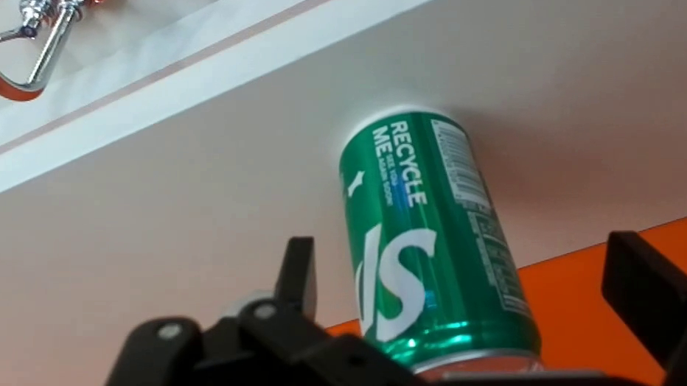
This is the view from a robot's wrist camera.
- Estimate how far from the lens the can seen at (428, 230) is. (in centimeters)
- ~16.6cm
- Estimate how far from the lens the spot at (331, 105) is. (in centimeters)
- ~20.6cm
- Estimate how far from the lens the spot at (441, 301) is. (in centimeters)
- ~14.9cm
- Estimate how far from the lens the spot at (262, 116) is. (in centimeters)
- ~20.7cm
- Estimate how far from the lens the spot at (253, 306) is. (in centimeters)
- ~11.6cm
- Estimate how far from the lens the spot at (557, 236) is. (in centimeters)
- ~30.0cm
